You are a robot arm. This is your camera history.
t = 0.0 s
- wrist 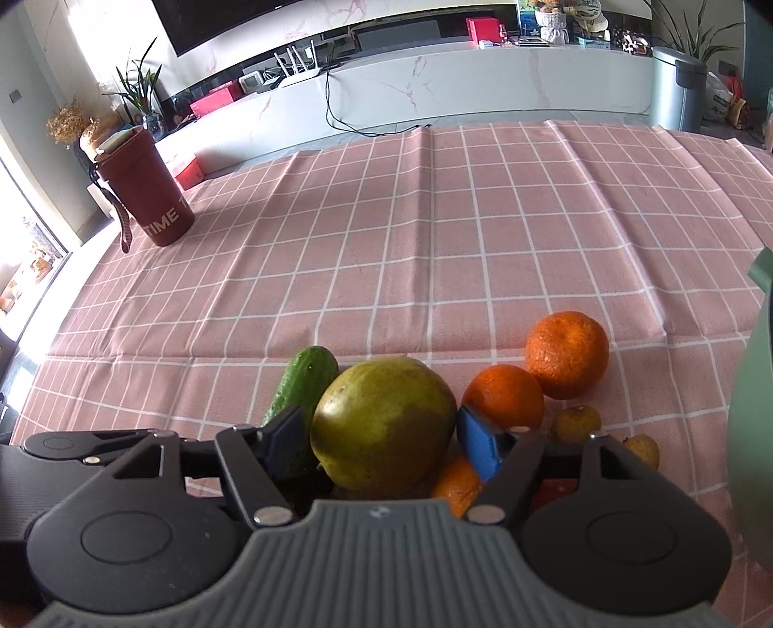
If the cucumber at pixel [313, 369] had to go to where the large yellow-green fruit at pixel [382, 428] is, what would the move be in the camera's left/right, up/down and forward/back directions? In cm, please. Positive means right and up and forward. +3.2, -1.3, -5.1
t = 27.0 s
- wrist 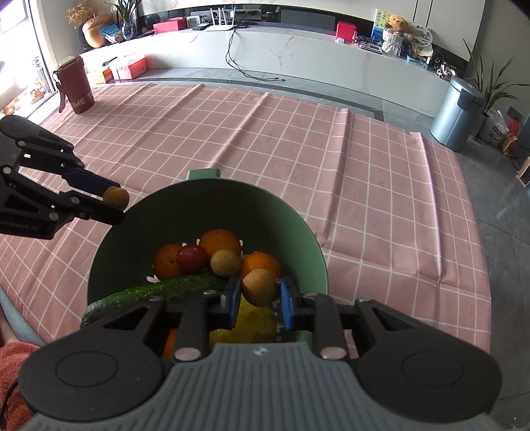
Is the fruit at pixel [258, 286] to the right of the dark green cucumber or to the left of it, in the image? right
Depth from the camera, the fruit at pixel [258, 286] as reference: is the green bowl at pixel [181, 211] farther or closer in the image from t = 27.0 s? farther
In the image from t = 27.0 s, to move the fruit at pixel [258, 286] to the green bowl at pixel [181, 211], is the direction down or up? up
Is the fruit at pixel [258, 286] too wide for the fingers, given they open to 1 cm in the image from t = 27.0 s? yes
